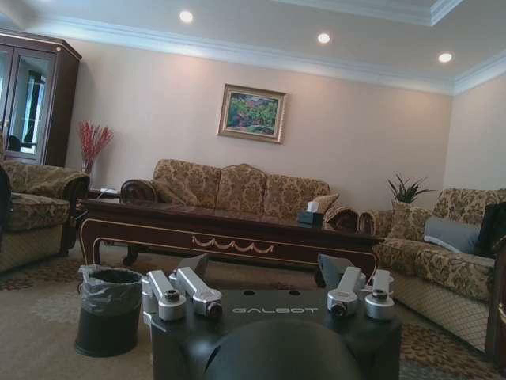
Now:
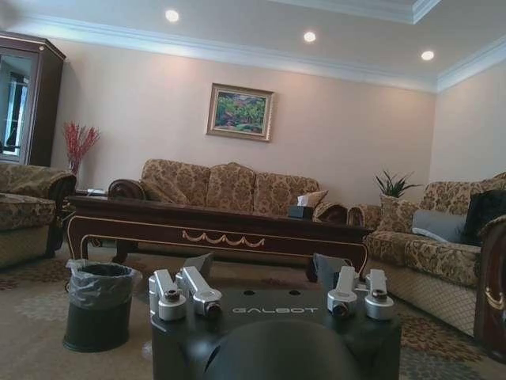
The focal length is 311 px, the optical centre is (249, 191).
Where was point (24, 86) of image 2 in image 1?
[42, 86]
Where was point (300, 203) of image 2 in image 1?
[309, 209]
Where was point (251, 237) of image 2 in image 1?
[260, 243]
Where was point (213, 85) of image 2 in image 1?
[226, 85]
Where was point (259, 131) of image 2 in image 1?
[271, 132]
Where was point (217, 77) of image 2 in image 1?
[229, 78]
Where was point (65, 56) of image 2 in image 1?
[81, 56]
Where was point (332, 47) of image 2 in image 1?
[346, 48]
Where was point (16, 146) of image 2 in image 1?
[33, 143]
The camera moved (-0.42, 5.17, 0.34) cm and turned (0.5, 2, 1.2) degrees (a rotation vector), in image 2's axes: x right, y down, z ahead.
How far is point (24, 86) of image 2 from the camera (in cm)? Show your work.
In image 1: (42, 86)
Lens distortion: small
Without the rotation = (42, 86) rotated by (-0.5, -2, -1.2) degrees = (24, 91)
Shift in y = 91 - 86 = 5 px, too small to triangulate
Depth ~ 329.0 cm
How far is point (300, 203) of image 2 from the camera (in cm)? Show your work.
In image 1: (309, 209)
Lens distortion: small
Without the rotation = (309, 209) rotated by (-0.5, -2, -1.2) degrees = (298, 210)
Shift in y = 210 - 203 = 7 px, too small to triangulate
Depth ~ 215.1 cm
